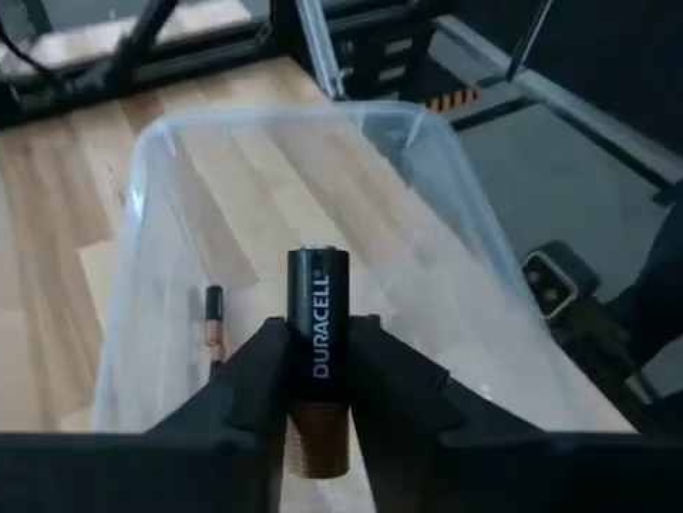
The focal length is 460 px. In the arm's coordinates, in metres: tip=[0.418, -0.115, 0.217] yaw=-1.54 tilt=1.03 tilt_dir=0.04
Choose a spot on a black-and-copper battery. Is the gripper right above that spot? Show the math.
Black-and-copper battery: pixel (319, 305)
Where the gripper would land: (323, 340)
Offset right in the picture ≈ -0.002 m
Offset up in the picture ≈ -0.004 m
Picture right, in the arm's axes = (cos(yaw), sin(yaw)) = (cos(-1.54), sin(-1.54)) = (0.031, -1.000)
Picture up, in the arm's axes = (-sin(yaw), cos(yaw)) = (1.000, 0.031)
Move = offset right × picture right + offset up × picture up = -0.002 × (0.031, -1.000) + (-0.004) × (1.000, 0.031) = (-0.004, 0.002) m
New position = tip + move = (0.418, -0.115) + (-0.004, 0.002) = (0.414, -0.113) m
Distance to move = √((-0.004)² + 0.002²) = 0.004 m
Lined up (within 0.02 m)? 0.004 < 0.02, so yes
